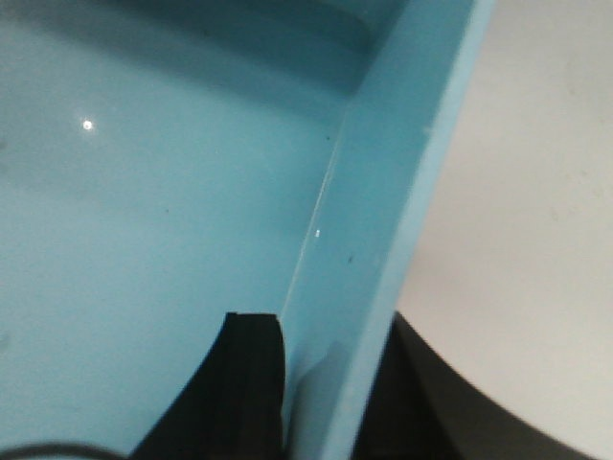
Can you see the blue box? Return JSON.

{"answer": true}

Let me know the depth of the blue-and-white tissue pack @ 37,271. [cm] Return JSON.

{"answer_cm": null}

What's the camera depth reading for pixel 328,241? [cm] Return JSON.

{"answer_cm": 16.0}

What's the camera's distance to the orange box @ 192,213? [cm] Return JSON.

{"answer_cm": null}

